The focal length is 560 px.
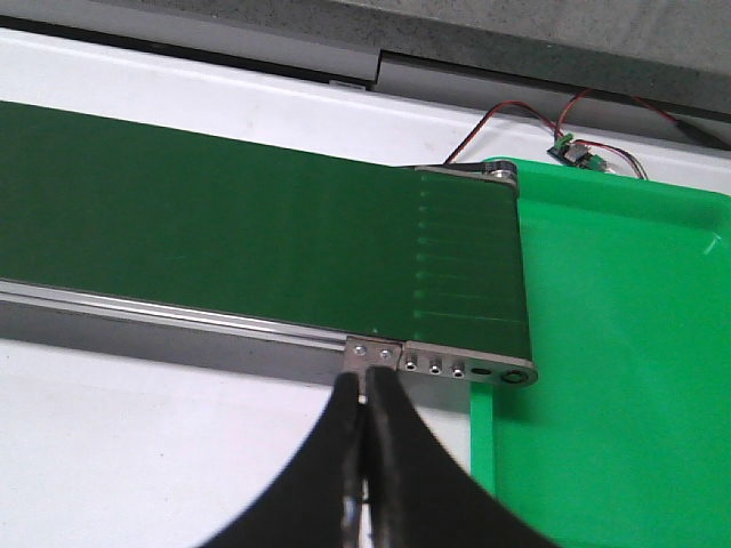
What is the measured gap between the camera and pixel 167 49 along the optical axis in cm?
57.7

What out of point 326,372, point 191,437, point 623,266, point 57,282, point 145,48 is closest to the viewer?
point 57,282

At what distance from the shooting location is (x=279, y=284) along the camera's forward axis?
1.107 ft

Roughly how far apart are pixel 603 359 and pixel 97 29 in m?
0.56

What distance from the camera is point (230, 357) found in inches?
14.51

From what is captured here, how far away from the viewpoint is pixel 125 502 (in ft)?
1.03

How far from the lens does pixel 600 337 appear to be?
41.9 cm

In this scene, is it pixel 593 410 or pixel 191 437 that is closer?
pixel 191 437

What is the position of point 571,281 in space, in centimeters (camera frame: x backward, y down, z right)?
(-45.1, 1.7, 16.8)

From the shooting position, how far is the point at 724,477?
0.36m

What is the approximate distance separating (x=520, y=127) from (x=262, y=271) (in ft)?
1.15

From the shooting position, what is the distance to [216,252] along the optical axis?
34.6 cm

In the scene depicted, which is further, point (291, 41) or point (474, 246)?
point (291, 41)

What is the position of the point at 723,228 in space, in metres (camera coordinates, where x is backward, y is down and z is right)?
(-0.499, -0.028, 0.318)

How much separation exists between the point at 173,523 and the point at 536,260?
0.32 m

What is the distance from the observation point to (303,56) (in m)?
0.57

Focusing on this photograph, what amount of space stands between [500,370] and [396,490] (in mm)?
268
